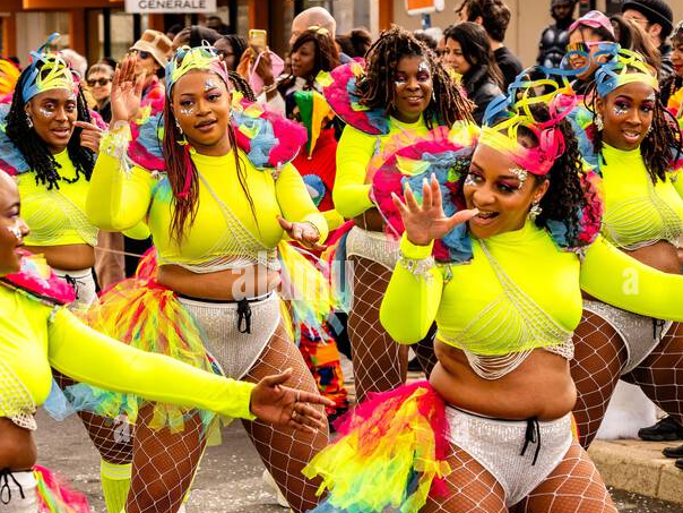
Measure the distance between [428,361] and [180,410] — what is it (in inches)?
111

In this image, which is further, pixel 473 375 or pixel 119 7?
pixel 119 7

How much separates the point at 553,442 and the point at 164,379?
1.08 m

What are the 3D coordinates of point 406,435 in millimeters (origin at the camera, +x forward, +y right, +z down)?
(4513, 172, 472)

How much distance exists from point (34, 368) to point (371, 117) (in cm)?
328

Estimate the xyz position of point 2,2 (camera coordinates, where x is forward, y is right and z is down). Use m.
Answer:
(38.88, -7.68, -5.74)

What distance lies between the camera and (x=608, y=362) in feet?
19.7

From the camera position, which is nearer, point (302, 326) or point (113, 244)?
point (302, 326)

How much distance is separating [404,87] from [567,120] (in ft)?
7.73

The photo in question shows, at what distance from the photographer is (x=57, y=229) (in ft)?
23.7

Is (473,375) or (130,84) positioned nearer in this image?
(473,375)

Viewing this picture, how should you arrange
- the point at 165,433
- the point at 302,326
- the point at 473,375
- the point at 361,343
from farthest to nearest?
the point at 302,326, the point at 361,343, the point at 165,433, the point at 473,375

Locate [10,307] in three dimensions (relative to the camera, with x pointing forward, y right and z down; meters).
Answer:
(4.16, -0.81, 0.12)

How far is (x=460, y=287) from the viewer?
456cm

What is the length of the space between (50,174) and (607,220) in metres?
2.36

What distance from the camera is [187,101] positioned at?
6.13m

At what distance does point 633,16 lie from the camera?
376 inches

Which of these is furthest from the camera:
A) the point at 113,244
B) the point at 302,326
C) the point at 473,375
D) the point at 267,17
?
the point at 267,17

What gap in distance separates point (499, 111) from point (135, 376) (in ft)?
4.40

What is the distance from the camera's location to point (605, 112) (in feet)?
20.4

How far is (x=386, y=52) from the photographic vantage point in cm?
712

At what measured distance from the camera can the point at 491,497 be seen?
444 cm

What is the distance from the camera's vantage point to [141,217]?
619cm
